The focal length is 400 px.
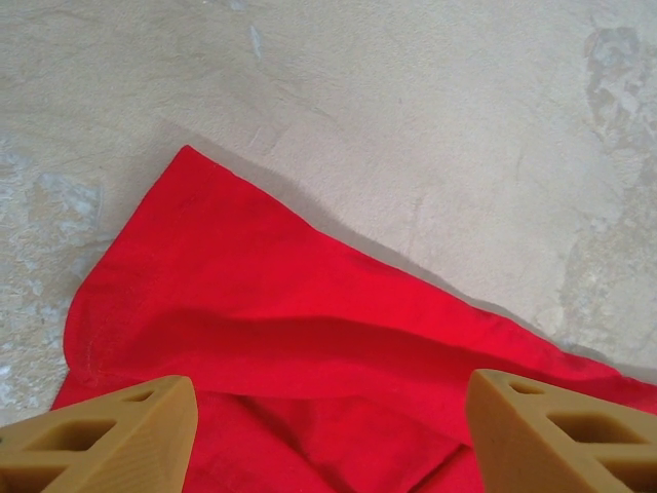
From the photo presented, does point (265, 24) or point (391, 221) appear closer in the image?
point (265, 24)

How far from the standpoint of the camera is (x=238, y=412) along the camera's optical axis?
172 mm

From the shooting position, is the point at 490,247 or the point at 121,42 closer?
the point at 121,42

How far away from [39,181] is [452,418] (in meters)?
0.21

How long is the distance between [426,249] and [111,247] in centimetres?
15.0

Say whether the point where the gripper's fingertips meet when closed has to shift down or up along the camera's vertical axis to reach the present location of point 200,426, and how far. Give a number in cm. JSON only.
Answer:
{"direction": "down", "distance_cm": 4.2}

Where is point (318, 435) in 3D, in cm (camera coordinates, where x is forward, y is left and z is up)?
(18.9, 0.3, -9.1)

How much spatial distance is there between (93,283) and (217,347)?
0.05 metres

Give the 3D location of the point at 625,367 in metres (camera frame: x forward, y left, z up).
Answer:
(0.284, -0.217, -0.089)

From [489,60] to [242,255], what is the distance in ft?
0.59

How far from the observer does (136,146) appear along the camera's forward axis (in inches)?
6.35

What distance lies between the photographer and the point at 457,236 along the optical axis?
223mm

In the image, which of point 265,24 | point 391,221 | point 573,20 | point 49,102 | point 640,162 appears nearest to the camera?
point 49,102

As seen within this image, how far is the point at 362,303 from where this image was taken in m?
0.19

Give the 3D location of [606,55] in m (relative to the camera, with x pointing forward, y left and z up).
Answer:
(0.263, -0.187, 0.125)

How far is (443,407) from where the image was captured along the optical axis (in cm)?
20.2

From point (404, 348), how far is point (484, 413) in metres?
0.12

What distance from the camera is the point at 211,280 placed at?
161 mm

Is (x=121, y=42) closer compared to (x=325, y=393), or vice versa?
(x=121, y=42)

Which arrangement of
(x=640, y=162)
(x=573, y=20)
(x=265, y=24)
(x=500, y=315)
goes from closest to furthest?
(x=265, y=24) < (x=500, y=315) < (x=573, y=20) < (x=640, y=162)

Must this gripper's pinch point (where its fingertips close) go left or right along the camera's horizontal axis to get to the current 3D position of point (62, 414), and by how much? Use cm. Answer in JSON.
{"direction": "left", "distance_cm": 4.9}

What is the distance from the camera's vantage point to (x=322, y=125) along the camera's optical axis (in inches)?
7.50

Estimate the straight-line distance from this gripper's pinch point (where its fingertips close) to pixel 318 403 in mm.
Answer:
103

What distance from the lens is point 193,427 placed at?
94 millimetres

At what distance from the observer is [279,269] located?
17.2cm

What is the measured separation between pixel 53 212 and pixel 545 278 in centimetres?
26.5

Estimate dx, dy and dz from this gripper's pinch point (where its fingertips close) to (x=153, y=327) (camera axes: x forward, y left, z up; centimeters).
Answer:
(5.5, 6.5, 0.3)
